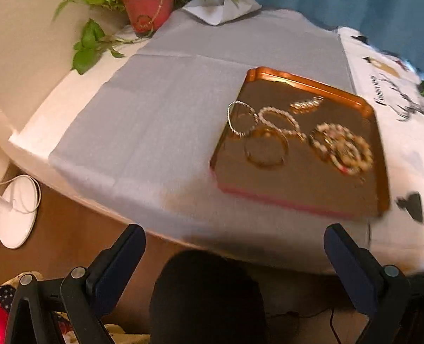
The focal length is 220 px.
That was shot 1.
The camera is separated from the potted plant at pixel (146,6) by 400 mm.
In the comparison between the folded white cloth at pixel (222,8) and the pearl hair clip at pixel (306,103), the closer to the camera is the pearl hair clip.
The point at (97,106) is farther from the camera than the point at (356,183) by 102 mm.
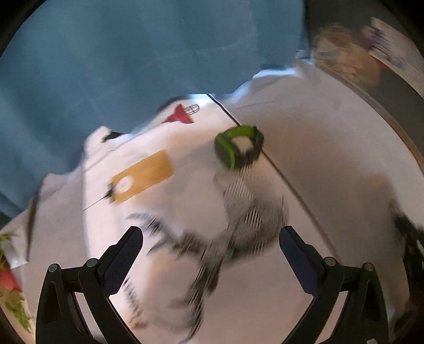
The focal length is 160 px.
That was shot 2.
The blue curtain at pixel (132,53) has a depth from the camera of 176 mm.
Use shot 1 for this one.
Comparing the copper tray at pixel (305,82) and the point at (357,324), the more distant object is the point at (357,324).
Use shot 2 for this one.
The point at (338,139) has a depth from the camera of 199 mm.
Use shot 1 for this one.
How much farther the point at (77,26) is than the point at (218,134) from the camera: 81 mm.
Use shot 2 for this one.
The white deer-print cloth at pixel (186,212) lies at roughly 195 mm from the camera.
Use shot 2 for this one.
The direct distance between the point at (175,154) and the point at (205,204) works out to 97 mm.
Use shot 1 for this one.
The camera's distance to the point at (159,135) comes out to 314 mm.
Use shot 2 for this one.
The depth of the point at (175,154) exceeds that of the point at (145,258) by 71 mm.
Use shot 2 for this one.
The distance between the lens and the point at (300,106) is 248 mm.
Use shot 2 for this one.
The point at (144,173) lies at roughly 238 mm from the camera.
